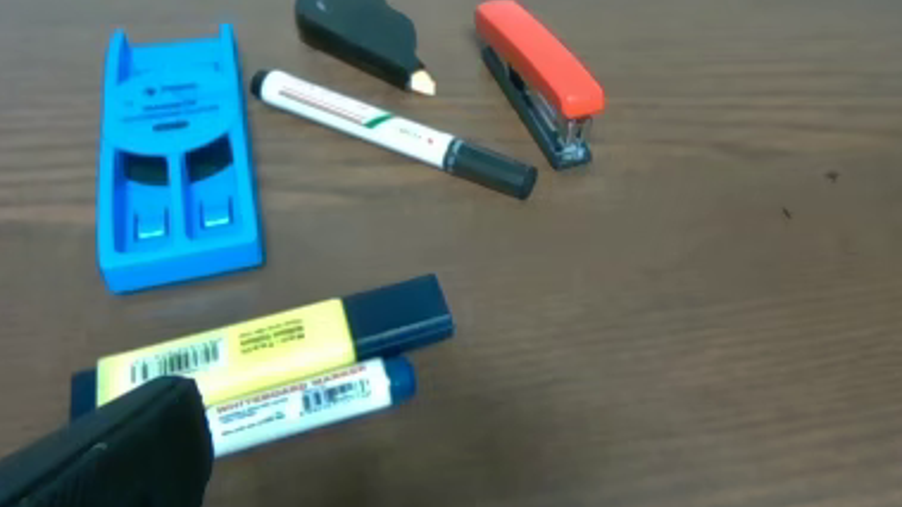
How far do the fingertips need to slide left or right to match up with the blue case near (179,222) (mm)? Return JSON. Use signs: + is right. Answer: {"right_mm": -135}
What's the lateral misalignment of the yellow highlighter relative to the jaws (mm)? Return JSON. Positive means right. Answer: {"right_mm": -91}
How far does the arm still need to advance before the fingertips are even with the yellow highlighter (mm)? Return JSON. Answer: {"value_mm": 120}
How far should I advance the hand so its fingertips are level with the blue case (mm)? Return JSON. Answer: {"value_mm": 165}
